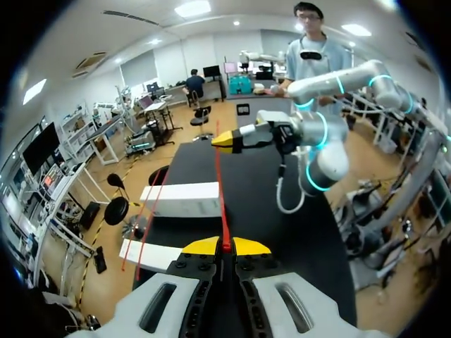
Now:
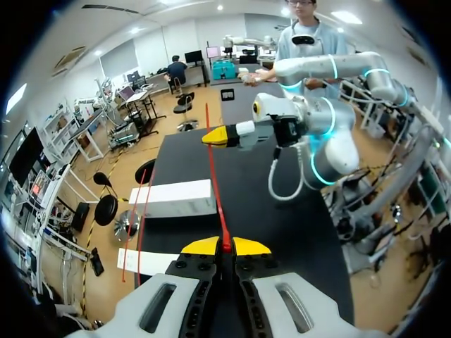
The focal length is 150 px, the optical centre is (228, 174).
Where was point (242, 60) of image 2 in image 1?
[259, 76]
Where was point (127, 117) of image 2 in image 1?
[145, 126]
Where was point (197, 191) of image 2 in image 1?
[206, 193]
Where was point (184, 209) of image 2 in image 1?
[193, 209]
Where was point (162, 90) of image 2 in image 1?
[180, 102]
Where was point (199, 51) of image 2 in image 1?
[217, 66]
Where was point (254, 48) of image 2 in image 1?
[270, 65]
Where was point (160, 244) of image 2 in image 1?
[165, 241]
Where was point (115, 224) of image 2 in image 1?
[123, 227]
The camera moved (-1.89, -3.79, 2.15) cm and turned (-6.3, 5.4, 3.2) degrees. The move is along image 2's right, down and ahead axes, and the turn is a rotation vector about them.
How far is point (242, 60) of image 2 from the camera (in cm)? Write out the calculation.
Match in image 1: (259, 76)
Lens distortion: too large to triangulate
Estimated depth ≈ 273.9 cm
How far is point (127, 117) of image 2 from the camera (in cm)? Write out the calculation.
Match in image 1: (145, 126)
Lens distortion: too large to triangulate
Estimated depth ≈ 230.7 cm
